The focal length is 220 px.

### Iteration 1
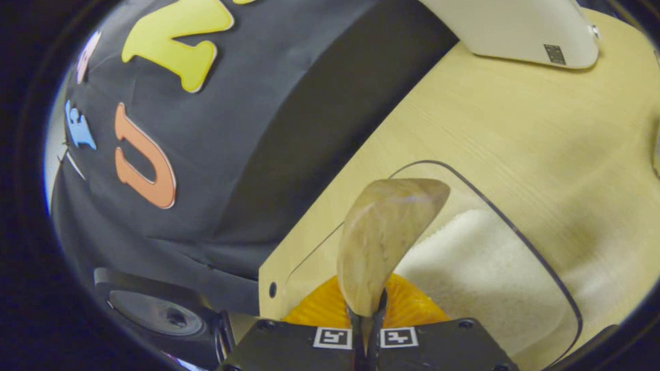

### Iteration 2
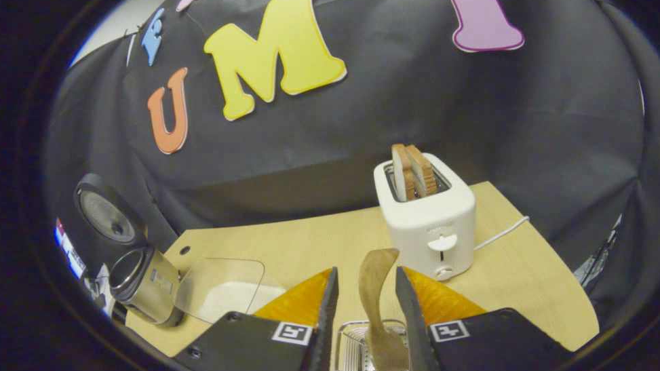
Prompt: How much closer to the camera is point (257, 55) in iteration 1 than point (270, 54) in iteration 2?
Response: 0.051 m.

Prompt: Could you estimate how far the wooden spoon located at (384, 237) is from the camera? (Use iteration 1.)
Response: 0.081 m.

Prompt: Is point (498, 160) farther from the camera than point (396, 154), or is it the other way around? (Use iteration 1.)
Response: Point (396, 154).

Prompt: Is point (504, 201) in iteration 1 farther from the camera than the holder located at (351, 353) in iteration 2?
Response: No.

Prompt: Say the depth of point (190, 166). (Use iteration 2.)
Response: 0.602 m.

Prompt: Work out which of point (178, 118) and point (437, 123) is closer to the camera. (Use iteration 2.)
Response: Point (437, 123).

